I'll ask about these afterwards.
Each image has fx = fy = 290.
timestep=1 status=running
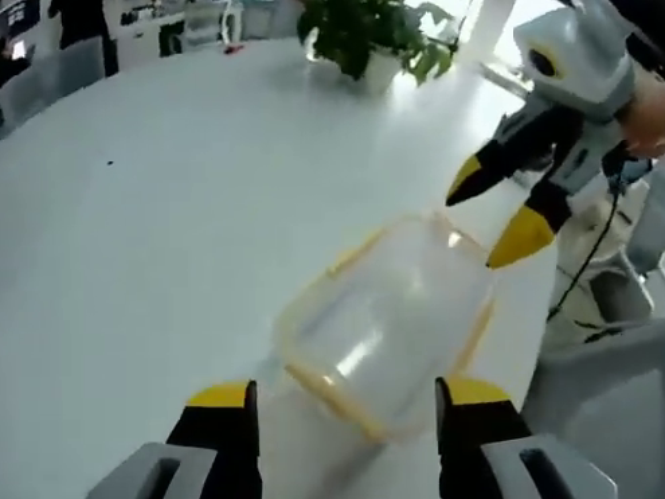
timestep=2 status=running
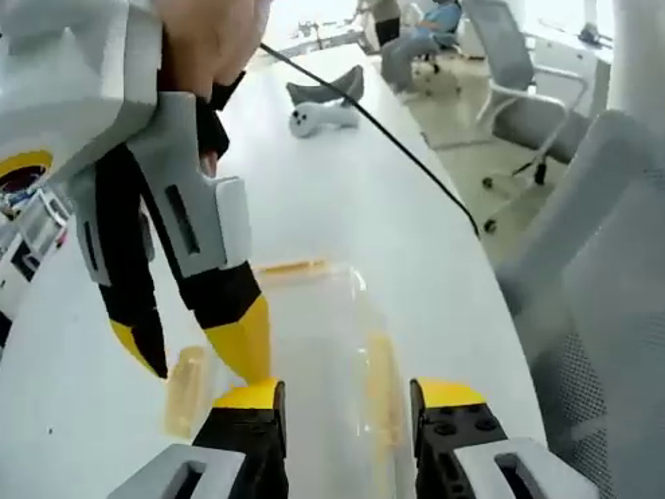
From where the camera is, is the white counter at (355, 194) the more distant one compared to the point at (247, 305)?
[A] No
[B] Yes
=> B
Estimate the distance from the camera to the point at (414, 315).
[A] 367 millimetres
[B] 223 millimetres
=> B
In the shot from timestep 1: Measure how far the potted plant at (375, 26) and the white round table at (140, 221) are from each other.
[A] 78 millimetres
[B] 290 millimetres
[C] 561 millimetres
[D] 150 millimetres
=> C
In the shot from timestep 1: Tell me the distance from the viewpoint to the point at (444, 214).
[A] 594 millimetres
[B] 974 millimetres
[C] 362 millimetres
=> C
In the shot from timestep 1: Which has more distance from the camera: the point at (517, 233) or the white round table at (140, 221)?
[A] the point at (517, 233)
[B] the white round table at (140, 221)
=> B
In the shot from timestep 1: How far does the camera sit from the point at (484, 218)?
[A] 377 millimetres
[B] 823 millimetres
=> A
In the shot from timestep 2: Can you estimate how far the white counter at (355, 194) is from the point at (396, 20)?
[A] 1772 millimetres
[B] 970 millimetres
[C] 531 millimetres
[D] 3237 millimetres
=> D
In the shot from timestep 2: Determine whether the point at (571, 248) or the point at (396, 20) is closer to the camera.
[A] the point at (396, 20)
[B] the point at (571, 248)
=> B
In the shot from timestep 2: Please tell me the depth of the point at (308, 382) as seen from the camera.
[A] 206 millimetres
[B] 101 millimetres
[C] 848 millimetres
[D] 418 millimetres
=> A
